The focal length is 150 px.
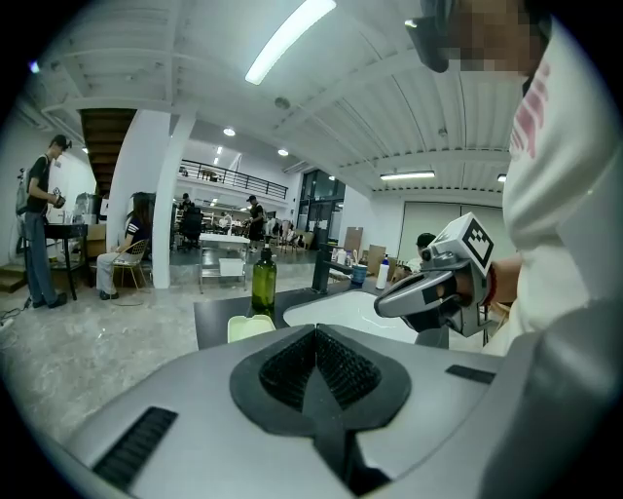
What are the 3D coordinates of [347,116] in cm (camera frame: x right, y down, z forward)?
(52.1, -207.9, 176.8)

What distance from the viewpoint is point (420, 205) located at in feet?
12.659

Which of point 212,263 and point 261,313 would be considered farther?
point 212,263

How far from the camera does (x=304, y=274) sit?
3455 millimetres

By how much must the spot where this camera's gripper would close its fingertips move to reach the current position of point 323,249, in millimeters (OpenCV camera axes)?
(29, -57, 406)

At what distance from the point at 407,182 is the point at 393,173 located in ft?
4.150

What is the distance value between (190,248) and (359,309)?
420.2 cm

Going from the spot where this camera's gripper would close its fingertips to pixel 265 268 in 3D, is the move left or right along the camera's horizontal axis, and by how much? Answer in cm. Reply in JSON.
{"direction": "left", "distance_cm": 12.2}

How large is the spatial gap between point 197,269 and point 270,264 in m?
2.415

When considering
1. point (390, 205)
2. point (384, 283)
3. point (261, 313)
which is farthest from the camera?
point (390, 205)

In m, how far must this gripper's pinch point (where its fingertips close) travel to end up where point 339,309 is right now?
0.362

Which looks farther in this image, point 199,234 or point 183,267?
point 199,234

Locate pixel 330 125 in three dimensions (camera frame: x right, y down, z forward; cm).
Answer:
(29.2, -213.8, 203.9)

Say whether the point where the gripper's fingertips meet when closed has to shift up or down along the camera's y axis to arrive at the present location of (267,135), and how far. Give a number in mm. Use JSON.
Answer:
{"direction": "up", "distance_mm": 2161}

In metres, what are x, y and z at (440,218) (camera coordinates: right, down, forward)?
(3.683, -0.935, 3.425)

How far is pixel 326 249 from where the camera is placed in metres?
0.512

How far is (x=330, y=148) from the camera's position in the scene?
2.756 m

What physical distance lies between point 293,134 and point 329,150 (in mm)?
866

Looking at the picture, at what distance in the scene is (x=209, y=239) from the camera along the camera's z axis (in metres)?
1.760

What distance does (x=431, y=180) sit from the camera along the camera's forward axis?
2978mm

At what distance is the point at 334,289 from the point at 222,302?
1.353ft

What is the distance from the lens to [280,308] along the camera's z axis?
38.0 centimetres

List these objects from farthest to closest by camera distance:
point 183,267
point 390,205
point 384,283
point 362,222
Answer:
point 362,222 → point 390,205 → point 183,267 → point 384,283

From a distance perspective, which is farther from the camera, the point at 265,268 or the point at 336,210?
the point at 336,210

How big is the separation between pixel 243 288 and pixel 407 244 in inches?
181.99

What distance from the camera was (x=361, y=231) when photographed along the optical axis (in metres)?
4.961

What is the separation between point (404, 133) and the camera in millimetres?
1782
